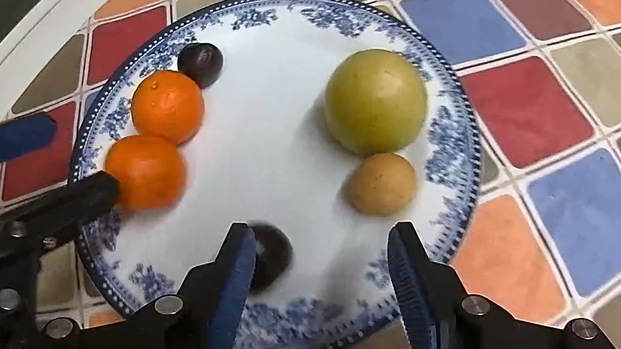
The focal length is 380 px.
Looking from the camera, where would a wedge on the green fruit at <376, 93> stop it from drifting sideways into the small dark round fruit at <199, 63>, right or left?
left
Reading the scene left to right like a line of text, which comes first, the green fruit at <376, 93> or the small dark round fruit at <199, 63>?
the small dark round fruit
